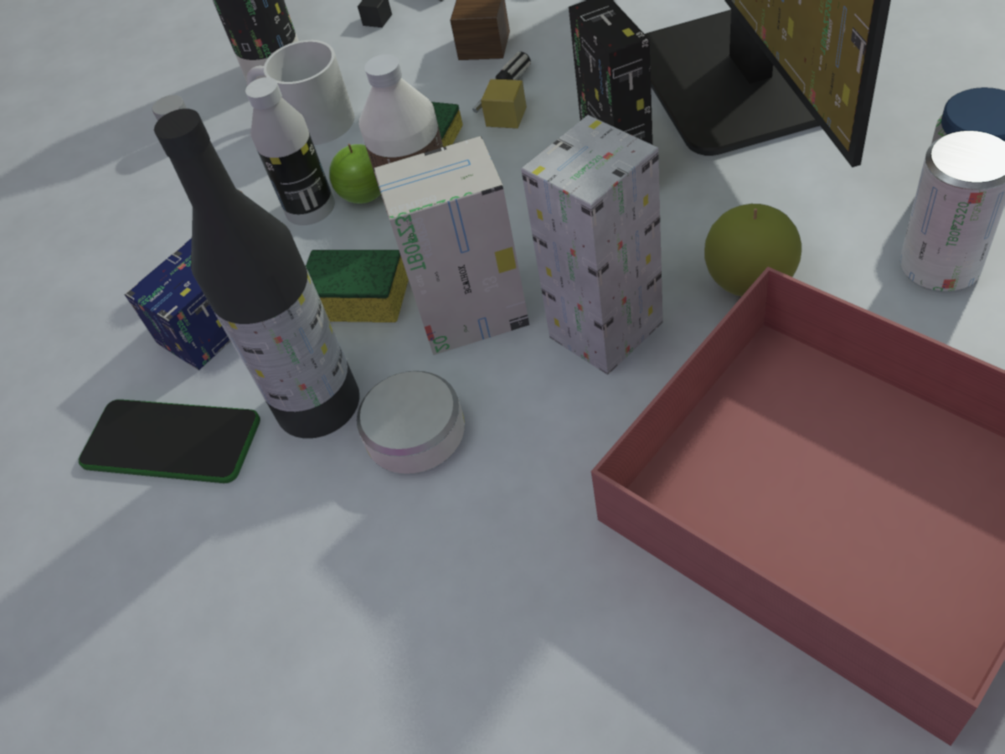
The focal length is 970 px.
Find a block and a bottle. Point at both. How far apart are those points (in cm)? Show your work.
Block: pixel (374, 12), depth ≈ 118.4 cm
Bottle: pixel (260, 289), depth ≈ 68.5 cm
Offset in the image plane ≈ 38.3 cm
Depth offset = 118.4 − 68.5 = 49.9 cm
Distance = √(offset in the image plane² + depth offset²) = √(38.3² + 49.9²) = 62.9 cm
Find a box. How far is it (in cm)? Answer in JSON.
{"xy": [611, 67], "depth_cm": 81.7}
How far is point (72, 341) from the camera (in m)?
0.941
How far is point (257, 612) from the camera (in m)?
0.732
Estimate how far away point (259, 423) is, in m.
0.841
